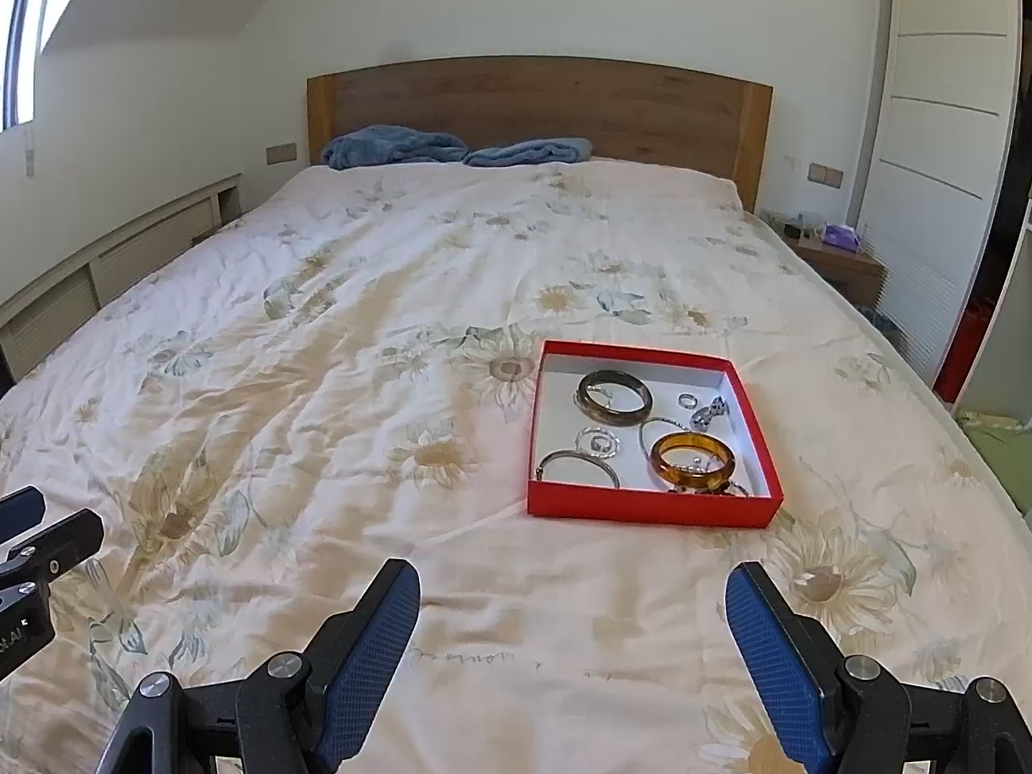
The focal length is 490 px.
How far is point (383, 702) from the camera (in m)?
0.25
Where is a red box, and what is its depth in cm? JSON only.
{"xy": [642, 499], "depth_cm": 36.6}
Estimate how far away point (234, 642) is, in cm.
25.3
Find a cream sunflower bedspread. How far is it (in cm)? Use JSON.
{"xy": [293, 410], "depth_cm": 46.8}
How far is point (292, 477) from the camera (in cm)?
39.2
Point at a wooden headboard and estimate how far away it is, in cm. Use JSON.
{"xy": [638, 112], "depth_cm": 155.9}
